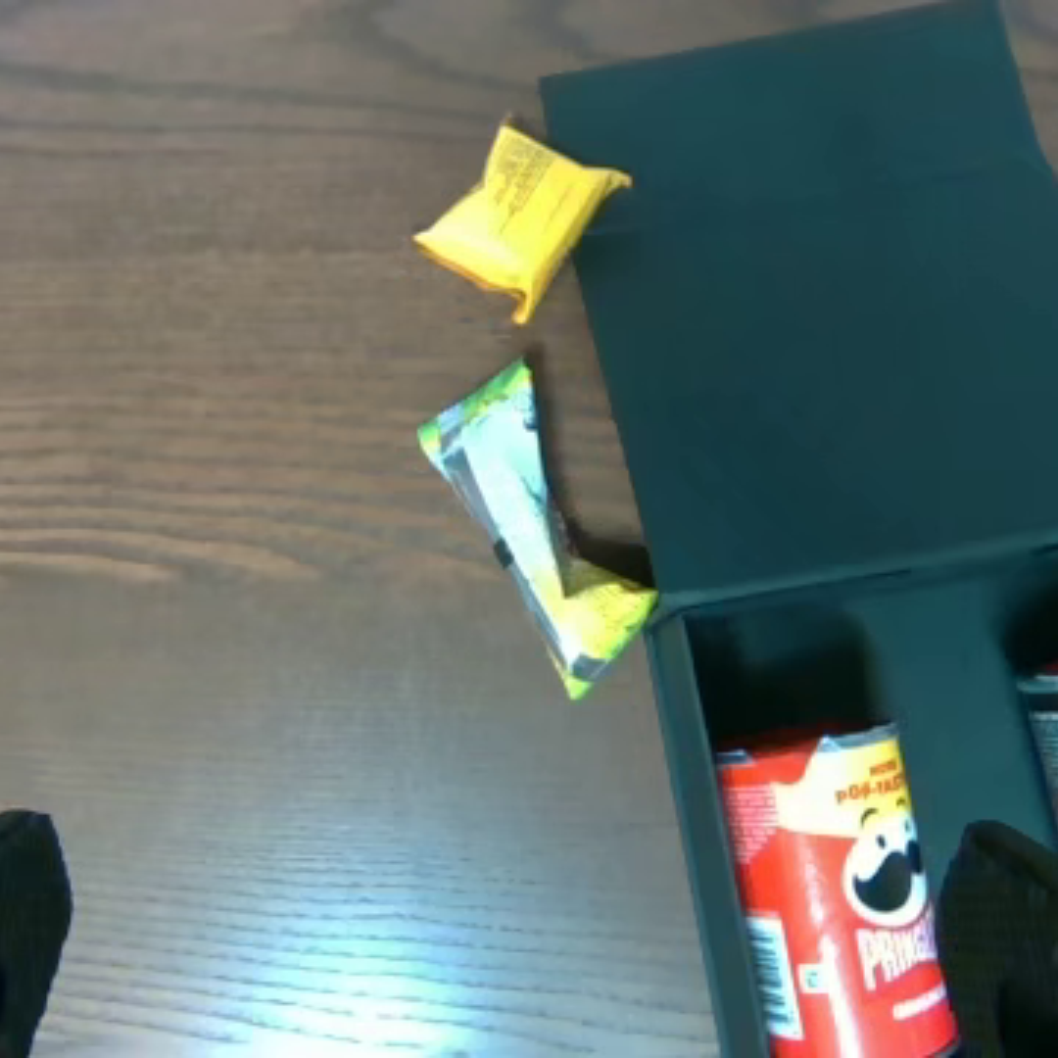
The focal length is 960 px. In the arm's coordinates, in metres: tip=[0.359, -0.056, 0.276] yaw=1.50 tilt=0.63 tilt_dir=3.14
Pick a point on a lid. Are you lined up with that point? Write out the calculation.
Lid: at (915, 392)
Going straight down, the gripper lands at: (528, 742)
Error right in the picture: about 0.136 m
Error up in the picture: about 0.122 m
Picture right, in the arm's axes = (cos(yaw), sin(yaw)) = (cos(1.50), sin(1.50)) = (0.071, 0.997)
Picture up, in the arm's axes = (-sin(yaw), cos(yaw)) = (-0.997, 0.071)
Move = error right * picture right + error up * picture up = 0.136 * (0.071, 0.997) + 0.122 * (-0.997, 0.071) = (-0.112, 0.144) m
Target = tip + move = (0.359, -0.056) + (-0.112, 0.144) = (0.247, 0.088) m
Length of the move = sqrt((-0.112)^2 + 0.144^2) = 0.182 m
Lined up (within 0.02 m)? 0.182 >= 0.02, so no
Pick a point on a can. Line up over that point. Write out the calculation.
Can: at (818, 803)
Going straight down, the gripper lands at: (528, 742)
Error right in the picture: about 0.091 m
Error up in the picture: about -0.016 m
Picture right, in the arm's axes = (cos(yaw), sin(yaw)) = (cos(1.50), sin(1.50)) = (0.071, 0.997)
Picture up, in the arm's axes = (-sin(yaw), cos(yaw)) = (-0.997, 0.071)
Move = error right * picture right + error up * picture up = 0.091 * (0.071, 0.997) + (-0.016) * (-0.997, 0.071) = (0.022, 0.090) m
Target = tip + move = (0.359, -0.056) + (0.022, 0.090) = (0.381, 0.034) m
Length of the move = sqrt(0.022^2 + 0.090^2) = 0.093 m
Already lined up (within 0.02 m)? 0.093 >= 0.02, so no
